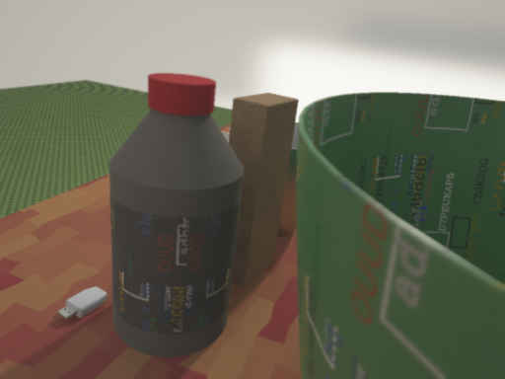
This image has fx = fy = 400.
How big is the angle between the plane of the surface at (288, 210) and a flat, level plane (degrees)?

77°.

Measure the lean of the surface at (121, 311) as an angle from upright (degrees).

1°.

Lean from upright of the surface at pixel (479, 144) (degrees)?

9°.

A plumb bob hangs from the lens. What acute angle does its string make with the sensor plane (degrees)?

23°.

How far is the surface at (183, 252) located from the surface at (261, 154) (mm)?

75 millimeters.

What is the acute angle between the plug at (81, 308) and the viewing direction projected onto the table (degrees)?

29°.

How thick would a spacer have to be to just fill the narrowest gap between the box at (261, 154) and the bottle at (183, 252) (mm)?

15 millimeters.

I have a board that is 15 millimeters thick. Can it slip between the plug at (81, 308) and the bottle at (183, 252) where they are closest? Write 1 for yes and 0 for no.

0

